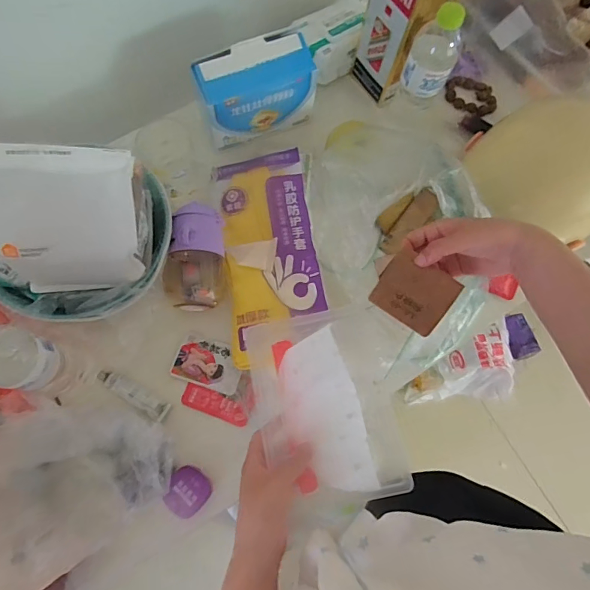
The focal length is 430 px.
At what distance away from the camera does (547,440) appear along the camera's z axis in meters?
1.182

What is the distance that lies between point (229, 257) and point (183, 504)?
1.104 ft

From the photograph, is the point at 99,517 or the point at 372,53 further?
the point at 372,53

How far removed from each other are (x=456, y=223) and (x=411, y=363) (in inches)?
9.63

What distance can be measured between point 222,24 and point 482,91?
46.3cm

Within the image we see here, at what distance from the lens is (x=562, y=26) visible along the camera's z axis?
674mm

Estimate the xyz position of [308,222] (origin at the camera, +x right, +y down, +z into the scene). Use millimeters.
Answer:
(19, -108, 637)

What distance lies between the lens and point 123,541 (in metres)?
1.172

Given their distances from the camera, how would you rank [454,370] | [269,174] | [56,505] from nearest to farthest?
1. [56,505]
2. [269,174]
3. [454,370]

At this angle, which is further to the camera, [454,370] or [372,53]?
[454,370]

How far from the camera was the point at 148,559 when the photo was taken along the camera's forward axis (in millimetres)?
1176

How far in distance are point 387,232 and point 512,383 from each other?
2.631 ft

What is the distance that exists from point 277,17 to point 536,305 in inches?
25.87

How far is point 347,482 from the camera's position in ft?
1.260

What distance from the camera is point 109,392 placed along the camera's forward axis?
1.950ft

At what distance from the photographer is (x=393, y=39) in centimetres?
62.0

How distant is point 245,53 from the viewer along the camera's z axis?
1.945 ft

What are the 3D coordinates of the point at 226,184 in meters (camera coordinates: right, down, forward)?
(-0.106, -0.169, 0.647)

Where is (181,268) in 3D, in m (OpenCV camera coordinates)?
(-0.168, -0.039, 0.625)

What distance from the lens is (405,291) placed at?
1.478ft

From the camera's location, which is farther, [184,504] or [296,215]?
[296,215]

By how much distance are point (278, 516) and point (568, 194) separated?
59.9 centimetres

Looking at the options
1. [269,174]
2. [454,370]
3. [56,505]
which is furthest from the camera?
[454,370]
